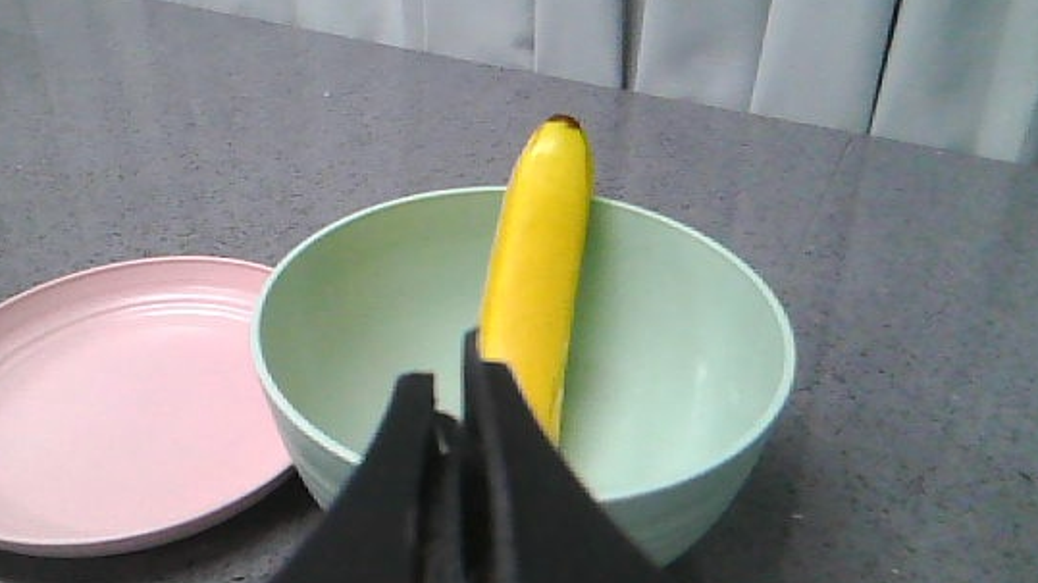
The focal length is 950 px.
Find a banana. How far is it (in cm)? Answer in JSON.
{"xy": [545, 208], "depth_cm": 39.7}
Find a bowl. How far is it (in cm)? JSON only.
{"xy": [682, 358], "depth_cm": 40.8}
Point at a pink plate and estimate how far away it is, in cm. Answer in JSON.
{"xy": [91, 420], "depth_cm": 43.9}
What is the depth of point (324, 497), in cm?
32.0
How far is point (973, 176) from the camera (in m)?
0.680
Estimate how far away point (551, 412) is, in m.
0.383
